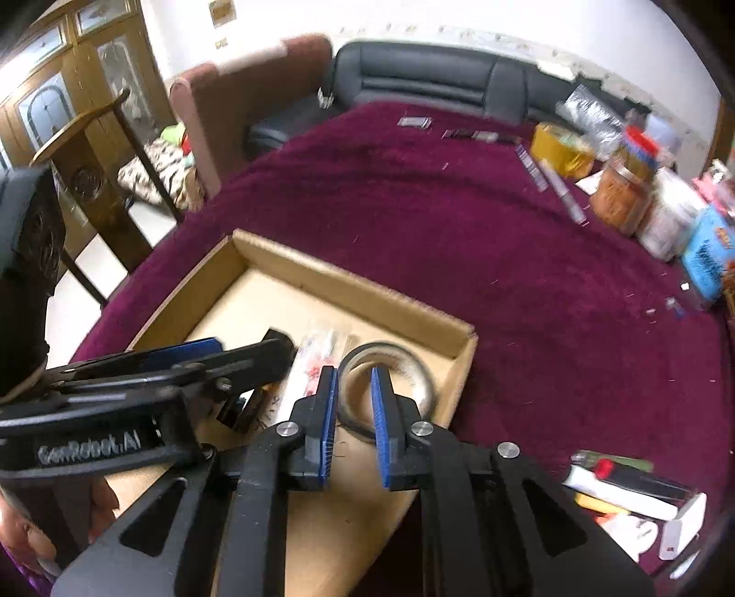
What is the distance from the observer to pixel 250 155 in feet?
3.713

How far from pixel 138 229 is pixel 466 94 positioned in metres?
1.362

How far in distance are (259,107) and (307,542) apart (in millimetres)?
1459

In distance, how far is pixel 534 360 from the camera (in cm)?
17.1

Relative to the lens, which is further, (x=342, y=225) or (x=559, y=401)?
(x=342, y=225)

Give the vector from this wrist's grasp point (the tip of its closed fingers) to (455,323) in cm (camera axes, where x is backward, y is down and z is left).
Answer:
(-2.4, -2.4, -5.7)

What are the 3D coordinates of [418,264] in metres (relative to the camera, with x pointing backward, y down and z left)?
(-0.228, -0.030, -0.054)

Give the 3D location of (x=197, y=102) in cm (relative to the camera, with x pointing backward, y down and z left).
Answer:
(-78.4, -78.4, 61.3)

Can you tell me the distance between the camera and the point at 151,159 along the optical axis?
1504mm

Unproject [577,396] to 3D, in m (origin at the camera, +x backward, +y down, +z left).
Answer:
(-0.149, 0.069, -0.163)

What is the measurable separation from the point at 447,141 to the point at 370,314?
323 millimetres

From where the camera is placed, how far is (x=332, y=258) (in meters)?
0.239

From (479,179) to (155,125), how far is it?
125.17 inches

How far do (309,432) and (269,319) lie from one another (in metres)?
0.140

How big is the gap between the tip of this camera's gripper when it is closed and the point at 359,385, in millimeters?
47

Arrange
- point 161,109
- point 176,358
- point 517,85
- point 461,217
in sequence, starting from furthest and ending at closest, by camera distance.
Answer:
point 161,109
point 517,85
point 461,217
point 176,358

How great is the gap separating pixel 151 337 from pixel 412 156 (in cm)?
35.2

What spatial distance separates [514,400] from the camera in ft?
0.518

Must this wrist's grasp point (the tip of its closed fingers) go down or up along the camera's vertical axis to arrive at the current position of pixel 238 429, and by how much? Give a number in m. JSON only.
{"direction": "down", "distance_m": 0.044}

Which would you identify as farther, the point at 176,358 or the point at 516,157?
the point at 516,157

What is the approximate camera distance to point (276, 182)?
1.033 feet

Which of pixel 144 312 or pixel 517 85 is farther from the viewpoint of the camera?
pixel 517 85

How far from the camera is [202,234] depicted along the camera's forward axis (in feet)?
0.904

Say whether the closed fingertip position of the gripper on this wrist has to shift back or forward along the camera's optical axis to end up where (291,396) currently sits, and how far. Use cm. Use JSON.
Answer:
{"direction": "forward", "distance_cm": 4.3}

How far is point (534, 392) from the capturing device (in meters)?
0.158

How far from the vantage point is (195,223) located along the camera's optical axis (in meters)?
0.290

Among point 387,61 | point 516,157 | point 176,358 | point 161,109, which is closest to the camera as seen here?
point 176,358
